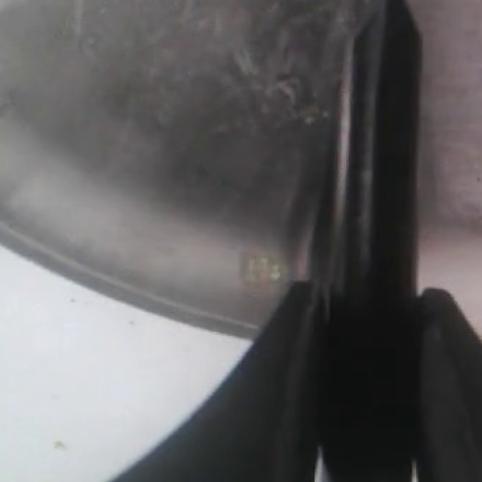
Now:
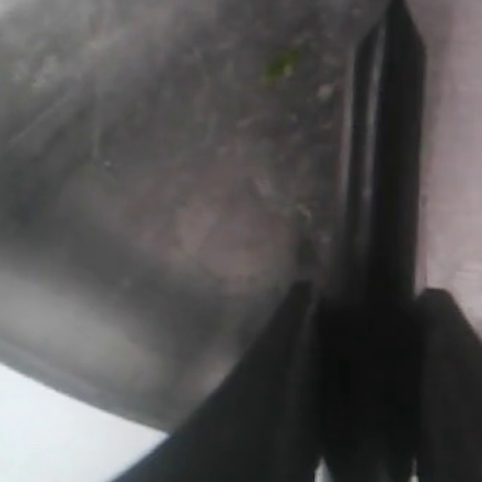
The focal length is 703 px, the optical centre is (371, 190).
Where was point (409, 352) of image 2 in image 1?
on the gripper
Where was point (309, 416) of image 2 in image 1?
on the gripper
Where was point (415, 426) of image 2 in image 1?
on the gripper
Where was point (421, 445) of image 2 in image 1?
on the gripper
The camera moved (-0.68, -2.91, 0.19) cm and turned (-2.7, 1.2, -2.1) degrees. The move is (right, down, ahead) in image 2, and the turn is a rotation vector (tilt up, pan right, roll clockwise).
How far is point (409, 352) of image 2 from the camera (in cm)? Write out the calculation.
Same point in image 1: it moves with the camera, so can't triangulate
Depth by eye: about 10.2 cm
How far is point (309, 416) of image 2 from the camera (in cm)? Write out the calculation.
Same point in image 1: it moves with the camera, so can't triangulate
Depth by eye: about 8.3 cm
